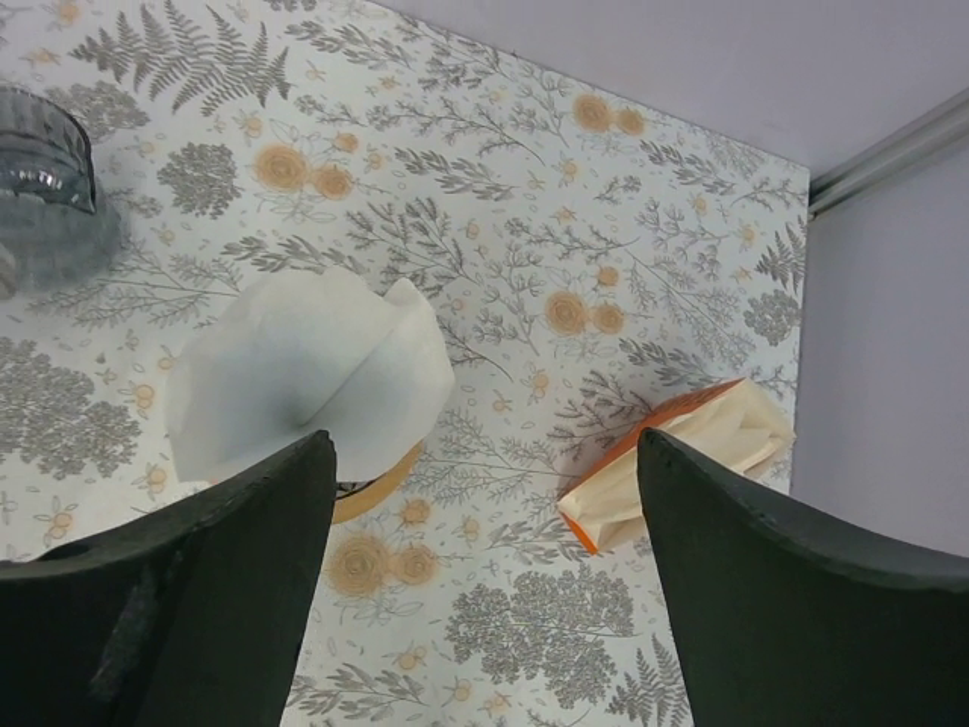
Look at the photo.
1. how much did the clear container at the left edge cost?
Can't tell its price from a photo.
2. Is it a move to the right to line the TCP up with the white paper coffee filter located at <311, 371>?
nope
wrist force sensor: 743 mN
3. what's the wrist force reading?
743 mN
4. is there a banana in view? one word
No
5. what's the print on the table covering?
ferns, leafy sprigs and flowers
